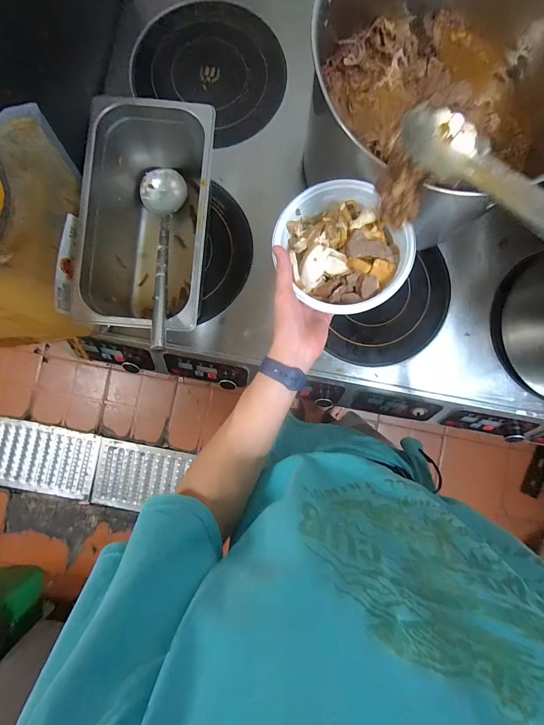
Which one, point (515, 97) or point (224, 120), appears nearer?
point (515, 97)

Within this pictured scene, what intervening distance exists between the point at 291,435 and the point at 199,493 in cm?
17.8

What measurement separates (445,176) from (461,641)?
0.34m

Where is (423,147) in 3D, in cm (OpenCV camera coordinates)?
(12.9, -18.2, 27.9)

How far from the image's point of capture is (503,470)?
140.6cm

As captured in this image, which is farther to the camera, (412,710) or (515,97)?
(515,97)

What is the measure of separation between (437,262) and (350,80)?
0.32 m

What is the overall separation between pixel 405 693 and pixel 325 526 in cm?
11.9

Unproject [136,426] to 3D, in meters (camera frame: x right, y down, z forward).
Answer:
(-0.598, 0.284, 1.450)

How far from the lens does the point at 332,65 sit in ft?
1.61

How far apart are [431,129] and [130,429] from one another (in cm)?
148.1

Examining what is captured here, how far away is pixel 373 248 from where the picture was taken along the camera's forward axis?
16.07 inches

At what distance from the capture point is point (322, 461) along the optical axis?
389 mm

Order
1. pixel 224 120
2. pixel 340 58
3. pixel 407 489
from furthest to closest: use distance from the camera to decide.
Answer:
1. pixel 224 120
2. pixel 340 58
3. pixel 407 489

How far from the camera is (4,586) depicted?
113.5 centimetres

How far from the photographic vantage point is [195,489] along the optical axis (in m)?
0.36

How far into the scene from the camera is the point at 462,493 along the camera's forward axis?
4.622ft

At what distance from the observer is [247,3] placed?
0.61 meters

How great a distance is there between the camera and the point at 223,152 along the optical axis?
65.9 cm

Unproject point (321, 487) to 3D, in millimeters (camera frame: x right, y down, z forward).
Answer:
(52, 130, 343)

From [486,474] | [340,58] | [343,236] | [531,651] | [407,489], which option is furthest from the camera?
[486,474]

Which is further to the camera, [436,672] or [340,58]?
[340,58]
